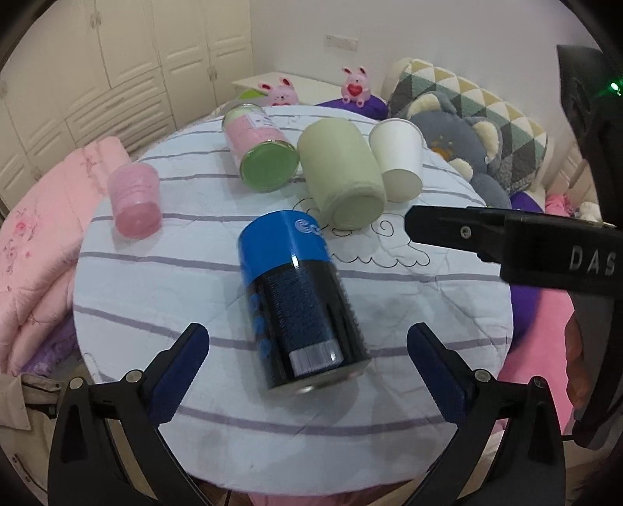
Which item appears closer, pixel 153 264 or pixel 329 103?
pixel 153 264

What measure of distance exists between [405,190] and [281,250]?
0.169m

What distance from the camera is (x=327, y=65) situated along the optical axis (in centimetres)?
113.0

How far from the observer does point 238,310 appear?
180mm

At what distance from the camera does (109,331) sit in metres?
0.158

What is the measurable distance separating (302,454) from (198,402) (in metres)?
0.081

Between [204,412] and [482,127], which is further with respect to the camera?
[482,127]

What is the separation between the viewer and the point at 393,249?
21.9 centimetres

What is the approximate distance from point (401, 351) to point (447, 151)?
0.732m

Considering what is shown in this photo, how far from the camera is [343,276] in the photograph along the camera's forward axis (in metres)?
0.200

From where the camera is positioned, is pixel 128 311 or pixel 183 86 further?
pixel 183 86

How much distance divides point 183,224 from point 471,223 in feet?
0.817

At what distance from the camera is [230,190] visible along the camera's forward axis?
25.9cm

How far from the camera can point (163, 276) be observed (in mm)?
194

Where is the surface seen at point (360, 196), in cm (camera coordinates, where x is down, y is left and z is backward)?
(-4.9, -4.4, -18.9)

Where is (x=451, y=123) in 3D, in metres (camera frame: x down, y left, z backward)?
(-0.437, -0.480, -0.597)

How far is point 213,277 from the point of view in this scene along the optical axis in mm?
196
